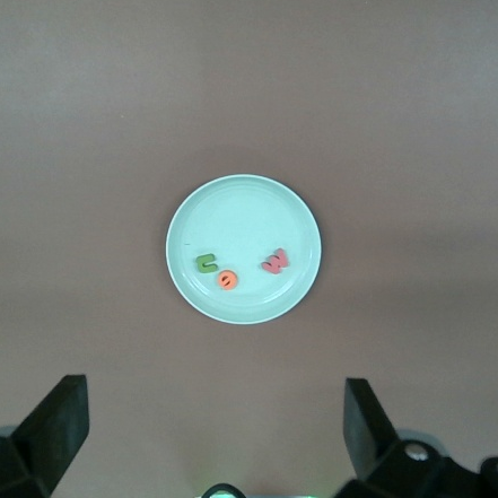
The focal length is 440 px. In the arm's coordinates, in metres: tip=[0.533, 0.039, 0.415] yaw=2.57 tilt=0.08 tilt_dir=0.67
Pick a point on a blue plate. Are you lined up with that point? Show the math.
Blue plate: at (239, 218)
Going straight down, the gripper lands at: (245, 215)
Error right in the image ≈ -0.007 m
Error up in the image ≈ -0.004 m
Image right, in the arm's axes = (cos(yaw), sin(yaw)) = (cos(2.57), sin(2.57)) = (-0.841, 0.541)
Image up, in the arm's axes = (-sin(yaw), cos(yaw)) = (-0.541, -0.841)
Move = error right × image right + error up × image up = -0.007 × (-0.841, 0.541) + (-0.004) × (-0.541, -0.841) = (0.008, 0.000) m
Goal = tip + move = (0.533, 0.039) + (0.008, 0.000) = (0.541, 0.039) m
Length of the move = √(0.008² + 0.000²) = 0.008 m
Lined up (within 0.02 m)? 0.008 < 0.02, so yes
